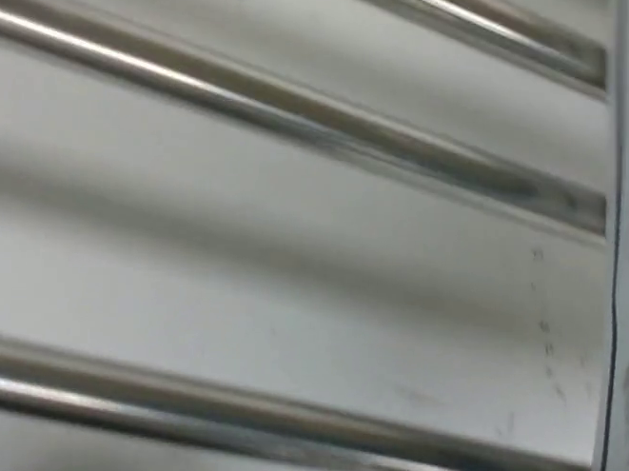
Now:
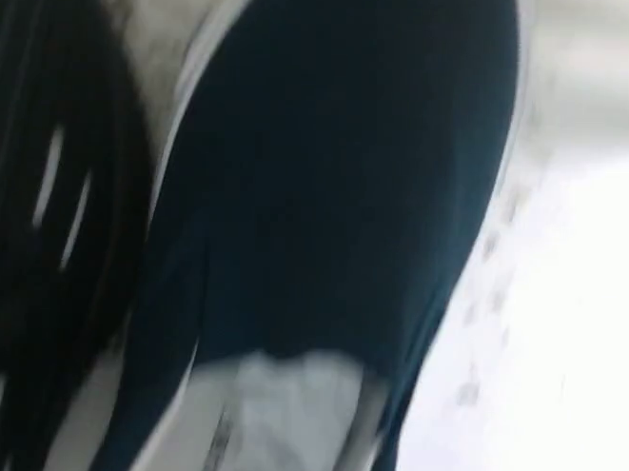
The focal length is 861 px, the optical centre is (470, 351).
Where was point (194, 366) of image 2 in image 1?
out of view
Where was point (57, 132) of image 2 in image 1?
out of view
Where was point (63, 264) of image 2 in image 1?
out of view
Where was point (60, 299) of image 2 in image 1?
out of view
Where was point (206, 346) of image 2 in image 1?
out of view
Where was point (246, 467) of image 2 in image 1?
out of view
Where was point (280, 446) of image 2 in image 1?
out of view
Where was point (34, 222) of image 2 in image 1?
out of view
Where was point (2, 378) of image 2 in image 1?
out of view
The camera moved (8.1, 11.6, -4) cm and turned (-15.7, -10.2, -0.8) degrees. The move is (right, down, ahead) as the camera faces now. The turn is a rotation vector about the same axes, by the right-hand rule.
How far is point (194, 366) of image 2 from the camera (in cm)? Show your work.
In image 1: out of view, so can't triangulate
Estimated depth ≈ 21.0 cm
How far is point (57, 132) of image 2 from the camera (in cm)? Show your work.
In image 1: out of view, so can't triangulate
Estimated depth ≈ 21.4 cm
